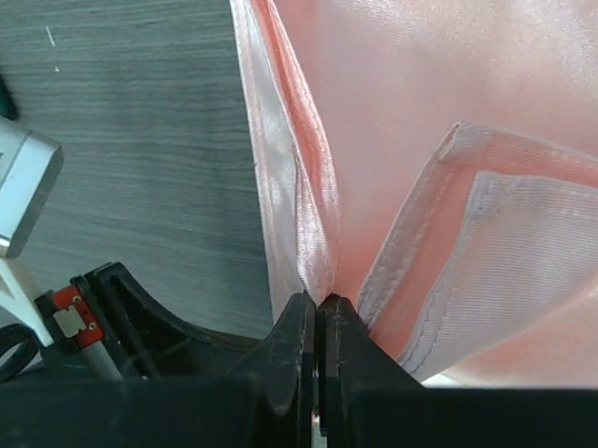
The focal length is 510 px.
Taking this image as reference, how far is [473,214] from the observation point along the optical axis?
7.59 inches

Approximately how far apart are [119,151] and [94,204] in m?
0.045

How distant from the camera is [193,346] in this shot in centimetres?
19.3

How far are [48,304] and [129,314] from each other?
2.6cm

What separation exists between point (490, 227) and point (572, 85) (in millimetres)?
57

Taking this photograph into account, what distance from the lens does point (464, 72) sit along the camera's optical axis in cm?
18.6

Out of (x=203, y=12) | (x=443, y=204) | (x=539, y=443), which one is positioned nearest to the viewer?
(x=539, y=443)

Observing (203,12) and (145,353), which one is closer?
(145,353)

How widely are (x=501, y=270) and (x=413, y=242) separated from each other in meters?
0.036

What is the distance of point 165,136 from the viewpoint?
10.54 inches

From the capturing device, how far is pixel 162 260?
295 millimetres

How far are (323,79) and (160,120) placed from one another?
101 millimetres

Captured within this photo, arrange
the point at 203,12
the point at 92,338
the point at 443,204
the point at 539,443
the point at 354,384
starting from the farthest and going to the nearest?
the point at 203,12
the point at 443,204
the point at 92,338
the point at 354,384
the point at 539,443

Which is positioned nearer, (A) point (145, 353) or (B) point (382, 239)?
(A) point (145, 353)

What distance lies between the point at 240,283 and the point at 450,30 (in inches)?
6.20

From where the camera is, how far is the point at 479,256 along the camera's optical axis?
19.5 cm

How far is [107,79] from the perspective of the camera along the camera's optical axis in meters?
0.279

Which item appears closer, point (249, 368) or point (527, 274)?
point (249, 368)

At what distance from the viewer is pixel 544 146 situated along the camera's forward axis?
7.01 inches

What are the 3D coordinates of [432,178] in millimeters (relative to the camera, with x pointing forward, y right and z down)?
(195, 52, -17)

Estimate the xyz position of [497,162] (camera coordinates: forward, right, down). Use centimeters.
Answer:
(18.6, 7.5, -2.3)

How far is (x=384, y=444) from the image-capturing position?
3.0 centimetres

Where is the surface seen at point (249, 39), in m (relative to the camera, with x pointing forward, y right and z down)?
(0.218, -0.020, -0.078)
